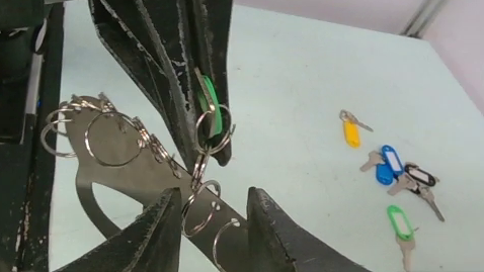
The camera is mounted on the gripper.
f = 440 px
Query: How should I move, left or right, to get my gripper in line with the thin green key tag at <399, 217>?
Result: right
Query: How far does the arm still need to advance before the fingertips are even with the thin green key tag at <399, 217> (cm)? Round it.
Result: about 19 centimetres
